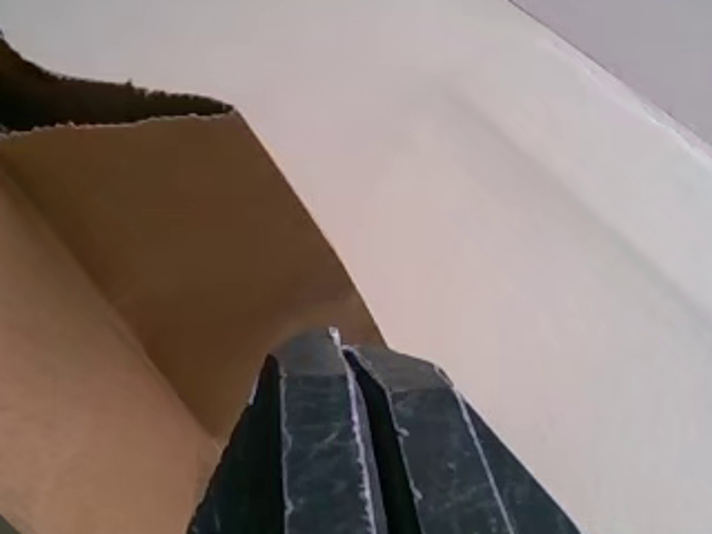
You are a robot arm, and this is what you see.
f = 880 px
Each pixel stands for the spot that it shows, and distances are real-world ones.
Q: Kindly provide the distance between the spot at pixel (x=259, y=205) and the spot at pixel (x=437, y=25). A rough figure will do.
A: Just about 0.21 m.
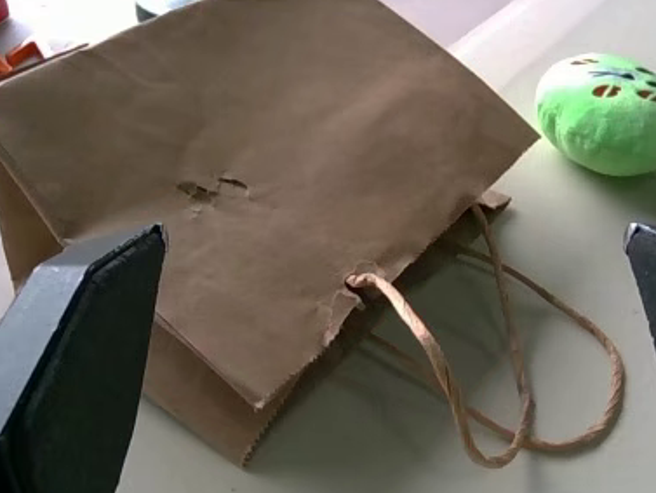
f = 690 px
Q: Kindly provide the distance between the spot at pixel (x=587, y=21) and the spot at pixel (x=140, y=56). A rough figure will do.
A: Just about 0.40 m.
